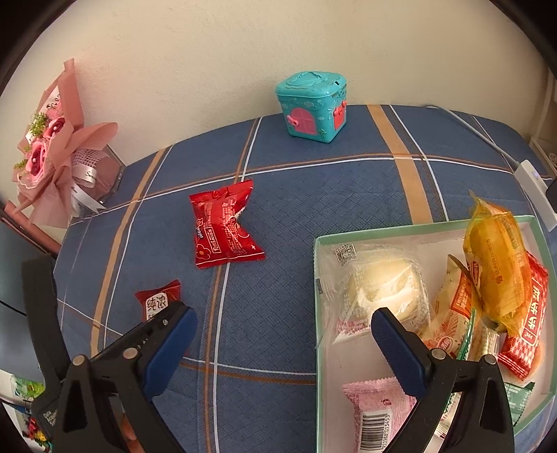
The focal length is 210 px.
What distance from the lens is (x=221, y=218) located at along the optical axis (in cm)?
18.3

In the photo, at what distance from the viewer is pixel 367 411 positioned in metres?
0.098

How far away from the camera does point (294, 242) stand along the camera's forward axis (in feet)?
0.679

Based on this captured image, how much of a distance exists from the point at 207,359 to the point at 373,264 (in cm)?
16.9

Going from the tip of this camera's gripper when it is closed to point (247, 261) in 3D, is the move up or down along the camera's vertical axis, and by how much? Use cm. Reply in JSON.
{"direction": "up", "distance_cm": 2.1}

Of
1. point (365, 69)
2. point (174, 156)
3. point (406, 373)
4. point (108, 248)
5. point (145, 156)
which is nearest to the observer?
point (406, 373)

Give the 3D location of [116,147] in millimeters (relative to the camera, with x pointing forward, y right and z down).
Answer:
(365, -405, -241)

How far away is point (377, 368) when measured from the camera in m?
0.139

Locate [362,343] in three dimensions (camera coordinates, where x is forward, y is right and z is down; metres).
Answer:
(0.151, 0.065, 0.079)

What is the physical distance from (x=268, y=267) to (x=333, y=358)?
102mm

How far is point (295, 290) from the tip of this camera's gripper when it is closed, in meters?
0.059

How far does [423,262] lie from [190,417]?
269 mm

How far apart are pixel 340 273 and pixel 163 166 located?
1.250 feet

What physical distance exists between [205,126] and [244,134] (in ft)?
0.345

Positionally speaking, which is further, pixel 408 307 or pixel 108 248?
pixel 108 248

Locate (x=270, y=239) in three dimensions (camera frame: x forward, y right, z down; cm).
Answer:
(21.4, -1.2, -0.6)

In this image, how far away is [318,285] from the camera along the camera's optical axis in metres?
0.151

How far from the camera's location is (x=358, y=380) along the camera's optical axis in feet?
0.453

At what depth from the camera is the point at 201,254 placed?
20.3 cm

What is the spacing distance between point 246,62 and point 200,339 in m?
0.391

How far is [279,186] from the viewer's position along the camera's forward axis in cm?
24.2

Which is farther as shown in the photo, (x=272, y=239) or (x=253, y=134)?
(x=253, y=134)

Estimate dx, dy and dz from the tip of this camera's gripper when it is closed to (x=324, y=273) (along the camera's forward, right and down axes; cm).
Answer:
(2.3, 3.0, -1.6)

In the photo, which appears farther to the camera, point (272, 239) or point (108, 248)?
point (108, 248)

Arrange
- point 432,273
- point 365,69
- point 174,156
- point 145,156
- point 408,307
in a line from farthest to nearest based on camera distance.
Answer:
point 145,156 → point 174,156 → point 365,69 → point 432,273 → point 408,307

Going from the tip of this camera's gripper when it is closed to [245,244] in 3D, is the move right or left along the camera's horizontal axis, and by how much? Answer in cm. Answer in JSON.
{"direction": "left", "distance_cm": 3.5}

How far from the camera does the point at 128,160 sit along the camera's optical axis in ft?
1.333
